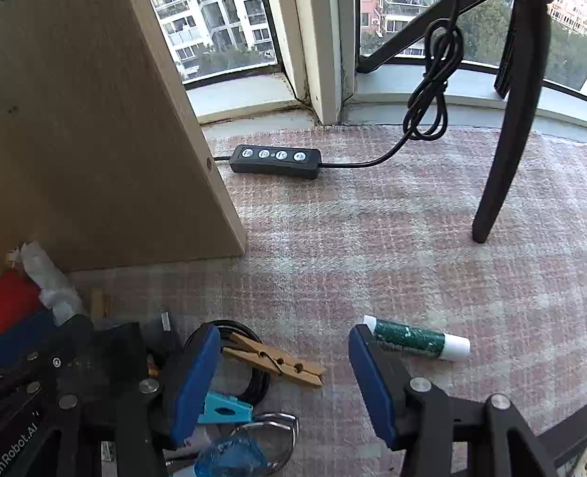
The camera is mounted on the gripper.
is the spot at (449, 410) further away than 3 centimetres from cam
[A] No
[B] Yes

B

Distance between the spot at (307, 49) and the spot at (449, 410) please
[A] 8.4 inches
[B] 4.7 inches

A

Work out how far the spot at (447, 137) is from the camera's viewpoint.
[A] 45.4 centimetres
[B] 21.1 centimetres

B

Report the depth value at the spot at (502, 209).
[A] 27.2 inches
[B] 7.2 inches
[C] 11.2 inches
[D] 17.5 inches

B

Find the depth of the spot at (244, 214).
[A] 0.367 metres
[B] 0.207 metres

B

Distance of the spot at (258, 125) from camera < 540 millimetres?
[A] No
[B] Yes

B

